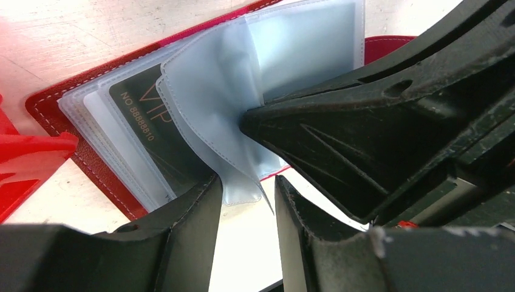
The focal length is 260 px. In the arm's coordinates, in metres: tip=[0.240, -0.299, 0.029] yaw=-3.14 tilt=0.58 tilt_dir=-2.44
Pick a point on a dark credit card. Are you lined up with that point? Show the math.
Dark credit card: at (135, 95)
Where the gripper would land: (243, 174)
Offset right in the picture: about -0.047 m
Offset up in the picture: about 0.051 m
Picture right, in the arm's axes = (cos(yaw), sin(yaw)) = (cos(-3.14), sin(-3.14)) = (-1.000, -0.002)
Picture up, in the arm's axes = (-sin(yaw), cos(yaw)) = (0.002, -1.000)
Move = offset right * picture right + offset up * picture up = -0.047 * (-1.000, -0.002) + 0.051 * (0.002, -1.000) = (0.047, -0.051) m
Goal = tip + move = (0.240, -0.299) + (0.047, -0.051) = (0.287, -0.350) m
Distance to move = sqrt(0.047^2 + (-0.051)^2) = 0.069 m
Lined up (within 0.02 m)? 0.069 >= 0.02, so no
